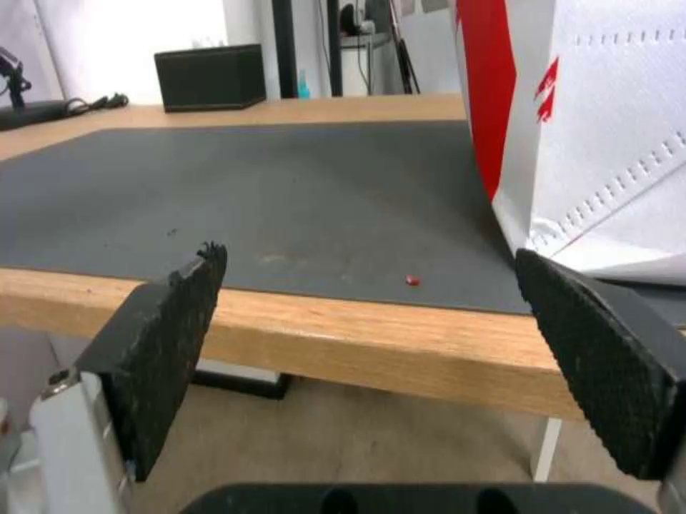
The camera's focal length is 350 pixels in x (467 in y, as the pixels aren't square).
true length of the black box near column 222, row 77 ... 22.8cm
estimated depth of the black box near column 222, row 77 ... 74.4cm
